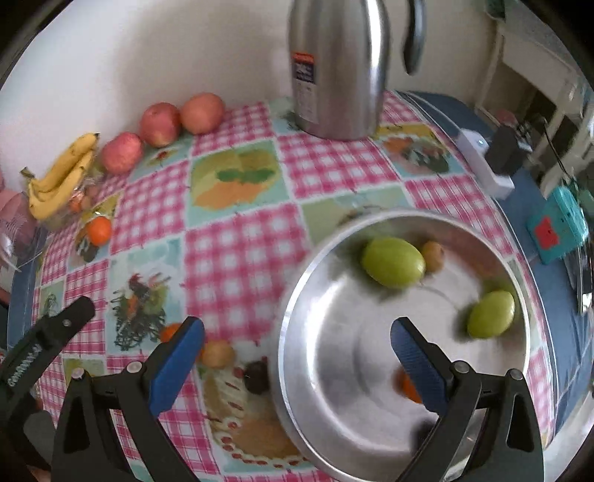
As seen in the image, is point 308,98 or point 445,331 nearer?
point 445,331

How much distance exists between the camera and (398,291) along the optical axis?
177 mm

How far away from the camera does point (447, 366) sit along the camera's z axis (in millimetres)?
65

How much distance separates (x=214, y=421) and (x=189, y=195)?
0.766ft

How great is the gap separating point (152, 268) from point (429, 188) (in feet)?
1.037

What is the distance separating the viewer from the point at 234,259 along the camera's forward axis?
0.201m

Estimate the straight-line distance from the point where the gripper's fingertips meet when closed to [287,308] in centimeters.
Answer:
2.0

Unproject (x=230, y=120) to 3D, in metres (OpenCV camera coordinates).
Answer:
(-0.104, -0.215, 0.306)

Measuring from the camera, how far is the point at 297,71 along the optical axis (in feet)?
0.649

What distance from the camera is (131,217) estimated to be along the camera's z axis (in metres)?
0.236

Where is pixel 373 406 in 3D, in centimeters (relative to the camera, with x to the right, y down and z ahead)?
(5.9, 11.7, 14.0)

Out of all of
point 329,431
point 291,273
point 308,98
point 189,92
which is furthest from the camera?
point 189,92

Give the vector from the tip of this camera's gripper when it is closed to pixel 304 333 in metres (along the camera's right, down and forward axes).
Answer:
(0.005, 0.021, 0.030)

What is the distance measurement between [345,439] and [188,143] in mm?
404

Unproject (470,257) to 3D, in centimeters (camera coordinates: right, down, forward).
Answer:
(16.3, 0.2, 16.7)

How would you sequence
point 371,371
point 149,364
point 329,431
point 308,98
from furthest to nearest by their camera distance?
point 308,98
point 371,371
point 329,431
point 149,364

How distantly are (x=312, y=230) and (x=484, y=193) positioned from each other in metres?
0.239

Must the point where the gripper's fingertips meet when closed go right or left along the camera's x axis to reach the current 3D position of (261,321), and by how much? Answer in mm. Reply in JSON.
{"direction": "left", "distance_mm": 29}

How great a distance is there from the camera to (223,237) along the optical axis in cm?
21.1

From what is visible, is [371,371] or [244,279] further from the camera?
[244,279]

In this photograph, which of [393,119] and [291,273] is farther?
[393,119]

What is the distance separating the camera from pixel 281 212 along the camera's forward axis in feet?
0.714

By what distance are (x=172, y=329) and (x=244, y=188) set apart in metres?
0.159

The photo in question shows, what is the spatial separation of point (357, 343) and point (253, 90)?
1.305 ft

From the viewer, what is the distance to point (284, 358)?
136 mm

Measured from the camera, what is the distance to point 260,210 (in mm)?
220

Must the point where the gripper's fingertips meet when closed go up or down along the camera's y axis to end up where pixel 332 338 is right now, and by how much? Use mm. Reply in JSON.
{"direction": "down", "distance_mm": 28}
